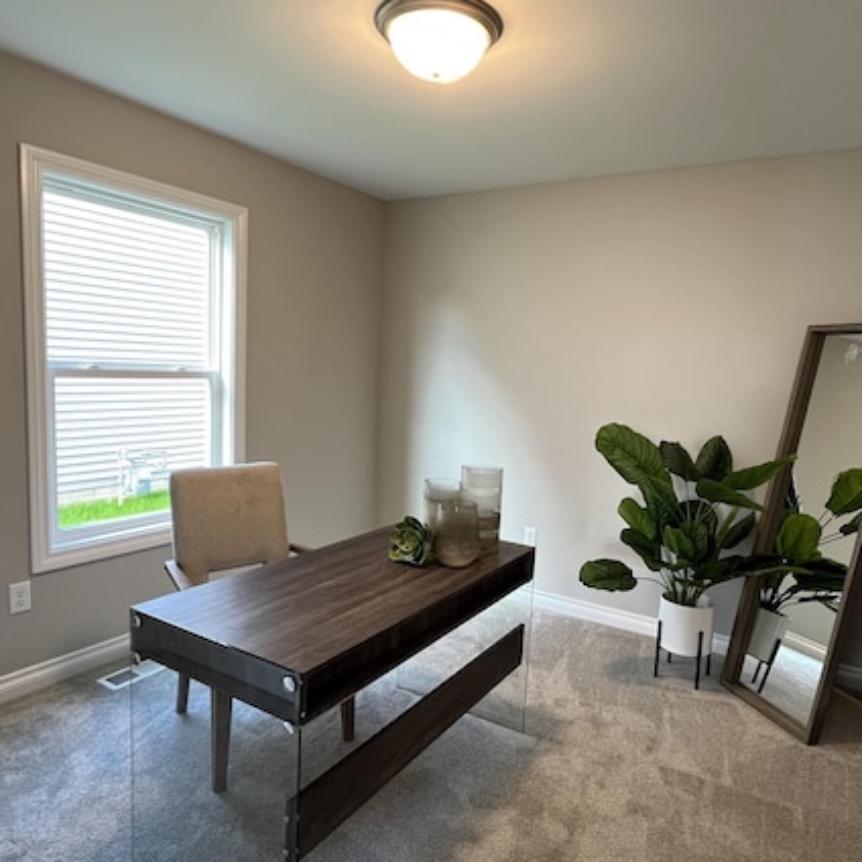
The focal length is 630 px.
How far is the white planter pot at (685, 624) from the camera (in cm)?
289.5
